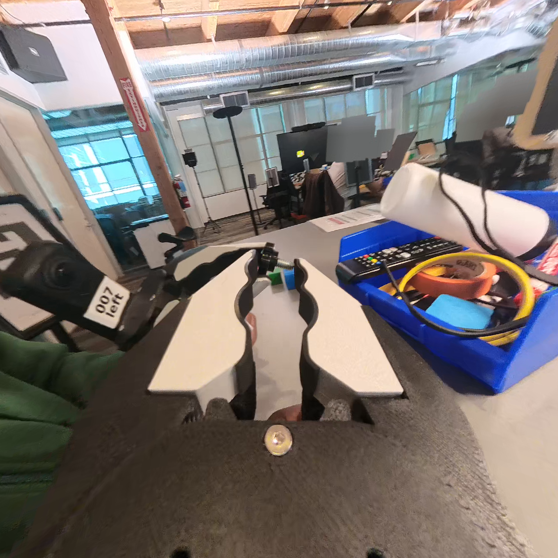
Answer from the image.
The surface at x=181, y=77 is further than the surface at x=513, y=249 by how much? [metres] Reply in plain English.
My estimate is 3.73 metres.
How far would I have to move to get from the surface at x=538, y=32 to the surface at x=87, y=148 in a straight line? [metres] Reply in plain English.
It comes to 8.37 metres.
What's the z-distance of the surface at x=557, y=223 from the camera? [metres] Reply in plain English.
0.31 metres or so.
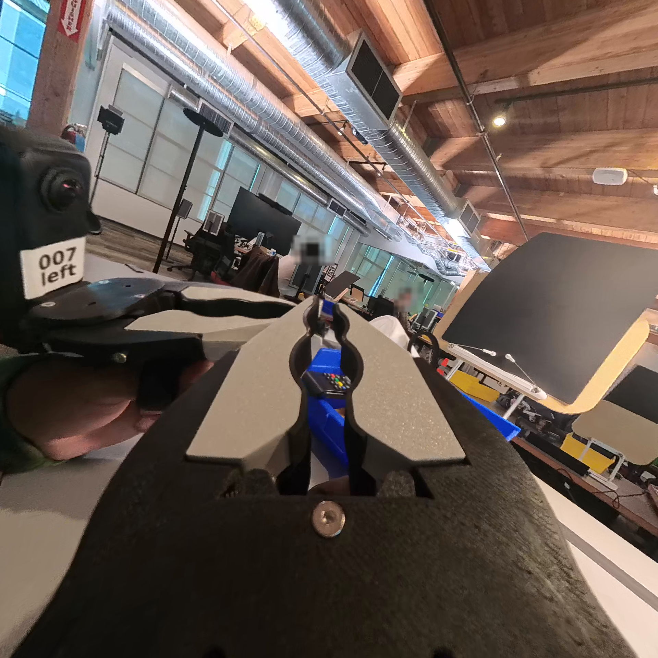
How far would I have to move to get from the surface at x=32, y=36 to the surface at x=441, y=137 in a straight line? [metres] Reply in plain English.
It comes to 5.23 metres.
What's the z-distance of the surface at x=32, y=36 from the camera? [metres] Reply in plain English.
3.28 metres or so.
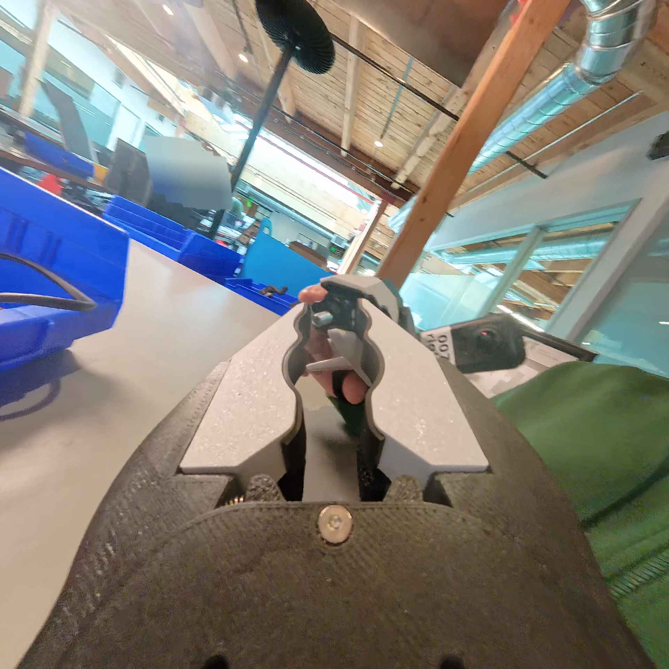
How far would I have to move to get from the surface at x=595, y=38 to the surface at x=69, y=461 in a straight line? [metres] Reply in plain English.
It comes to 2.39 metres.
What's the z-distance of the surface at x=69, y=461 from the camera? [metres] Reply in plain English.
0.15 metres or so.
